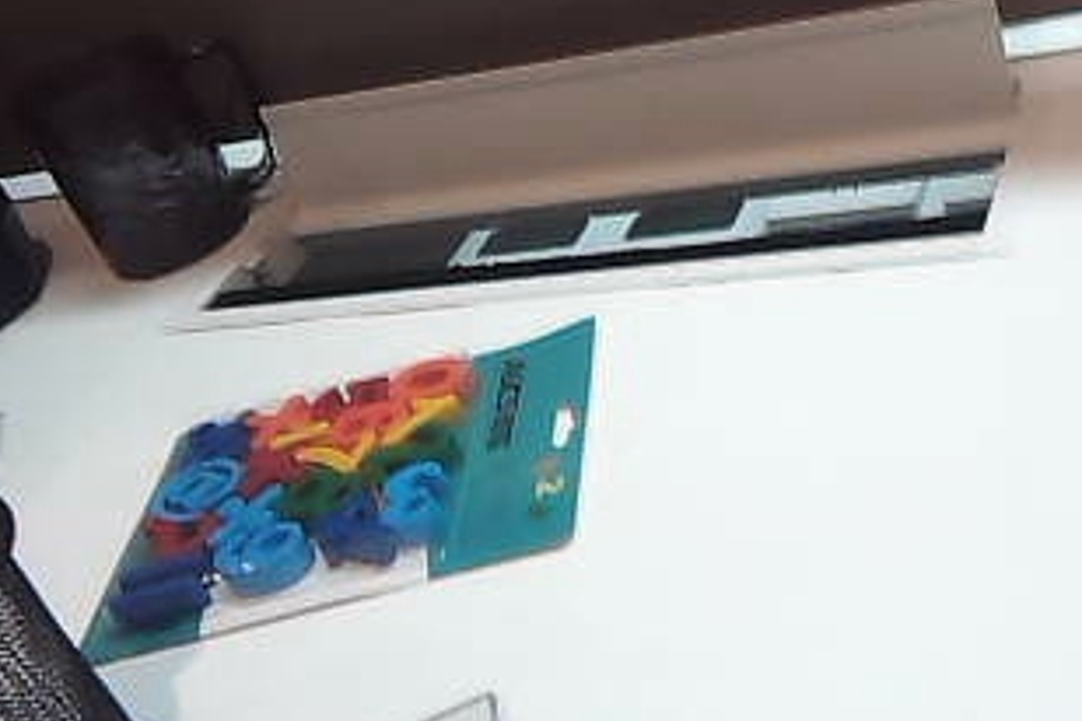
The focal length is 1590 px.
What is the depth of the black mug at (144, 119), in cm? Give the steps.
True span ≈ 10.8 cm
Opposite edges: (109, 48), (209, 248)
Span in the image = sqrt((209 - 109)^2 + (248 - 48)^2) = 224 px
Distance = focal length * true span / span in the image = 1590 * 10.8 / 224 = 76.7 cm
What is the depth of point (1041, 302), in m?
0.538
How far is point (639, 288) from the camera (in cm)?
62.9
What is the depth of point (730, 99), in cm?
69.3
